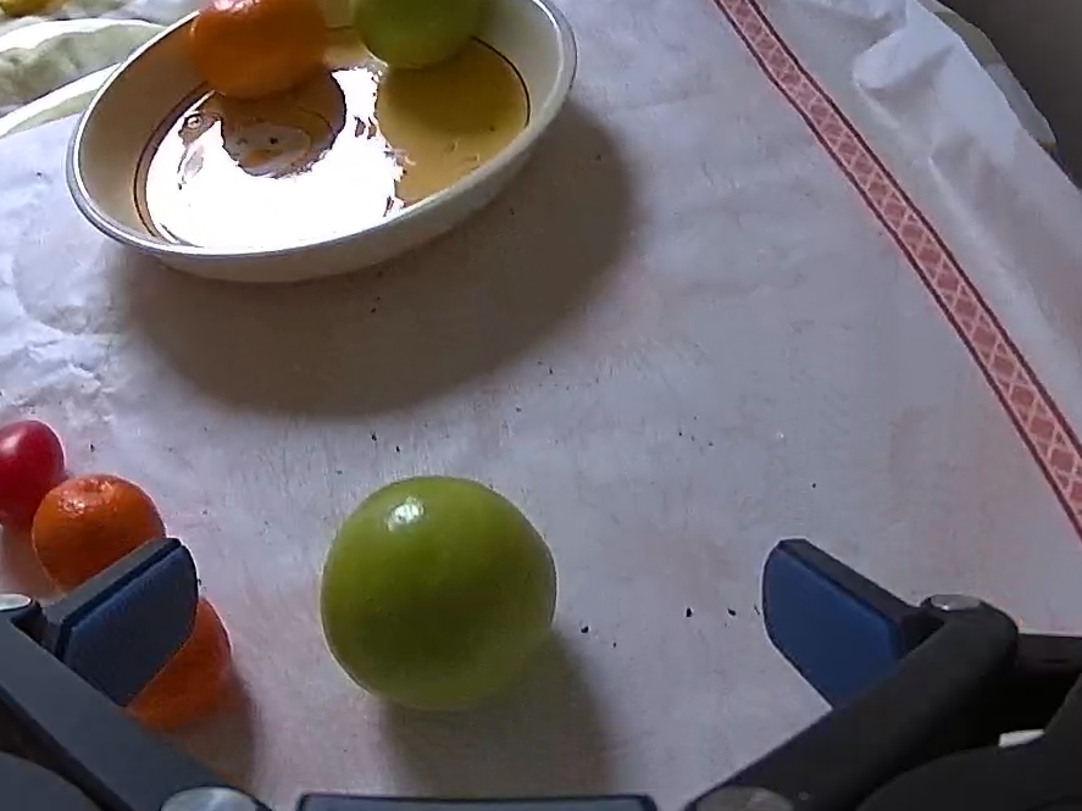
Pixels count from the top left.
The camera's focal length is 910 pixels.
Query: Let's figure out how wide the green apple at <436, 598> is. No need to be exact. Tell me briefly.
Result: Roughly 51 millimetres.
Query: How far back from the lens is the green apple at <436, 598>? No need to be exact. Tell me briefly.
Result: 182 millimetres from the camera.
Query: Depth of the bowl at <293, 185> from the viewer? No need to be exact. Tell me briefly.
Result: Roughly 337 millimetres.
Query: In the actual world, the bowl at <293, 185> is how far from the green apple at <436, 598>? No need to be exact. Tell me briefly.
Result: Close to 199 millimetres.
